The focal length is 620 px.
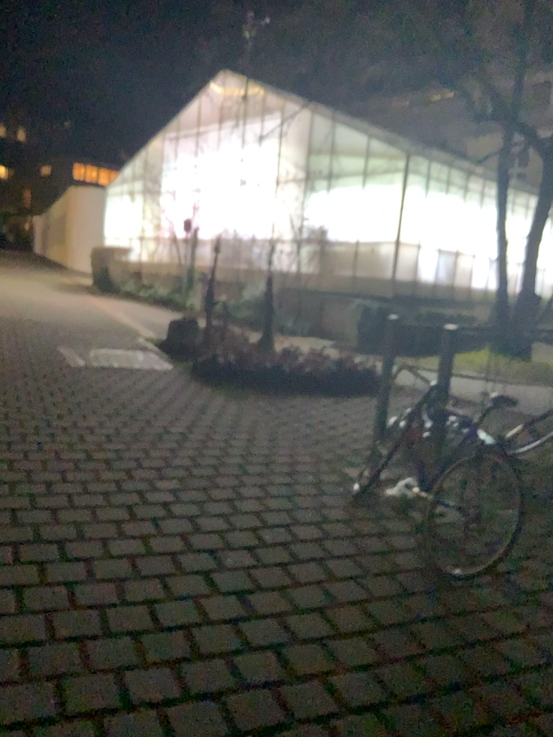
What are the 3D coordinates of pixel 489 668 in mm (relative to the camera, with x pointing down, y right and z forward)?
(1193, 831, 2410)

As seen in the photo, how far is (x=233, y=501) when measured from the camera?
3.74 m

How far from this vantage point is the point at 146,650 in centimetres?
225

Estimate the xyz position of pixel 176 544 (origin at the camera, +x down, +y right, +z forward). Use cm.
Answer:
(91, -49, 308)

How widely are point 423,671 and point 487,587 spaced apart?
2.78ft

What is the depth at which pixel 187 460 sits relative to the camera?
172 inches

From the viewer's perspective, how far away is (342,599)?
2775mm

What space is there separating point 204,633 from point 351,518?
147cm

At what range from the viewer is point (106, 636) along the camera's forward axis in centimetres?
230

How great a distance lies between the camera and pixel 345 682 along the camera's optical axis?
2.23m

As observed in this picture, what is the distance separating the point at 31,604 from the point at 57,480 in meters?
1.33

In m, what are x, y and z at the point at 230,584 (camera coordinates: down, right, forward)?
(1.00, -0.20, 2.77)

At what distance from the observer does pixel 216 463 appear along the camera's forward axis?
4.38 metres

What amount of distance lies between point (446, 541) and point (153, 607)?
1.76m

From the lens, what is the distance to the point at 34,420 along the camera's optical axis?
15.7 feet

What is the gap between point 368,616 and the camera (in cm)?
266
